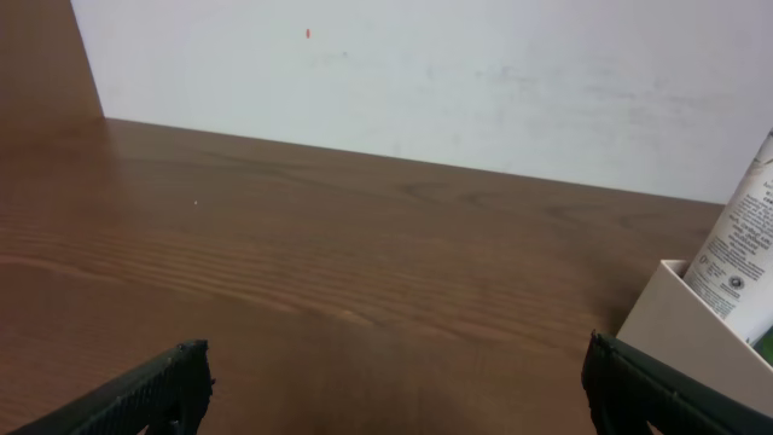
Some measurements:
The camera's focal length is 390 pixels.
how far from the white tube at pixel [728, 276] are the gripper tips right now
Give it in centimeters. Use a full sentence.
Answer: The distance separating the white tube at pixel [728, 276] from the fingertips is 25 centimeters.
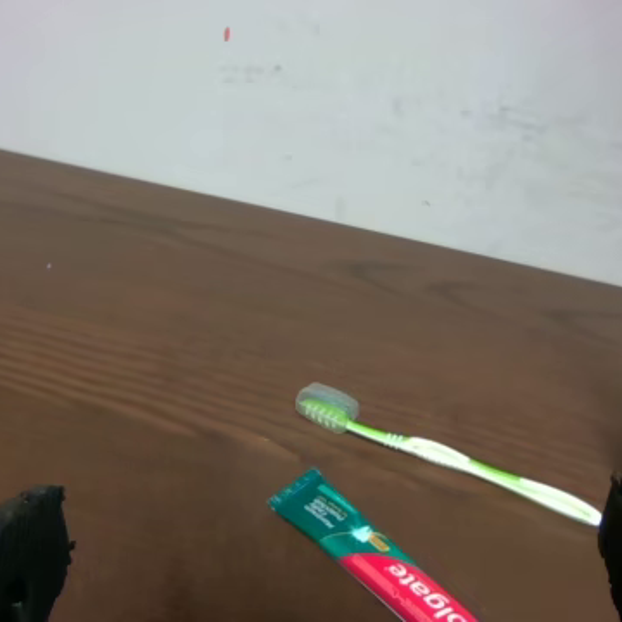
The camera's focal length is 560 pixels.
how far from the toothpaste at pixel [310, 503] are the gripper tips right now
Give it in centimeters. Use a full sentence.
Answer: The distance separating the toothpaste at pixel [310, 503] from the fingertips is 21 centimeters.
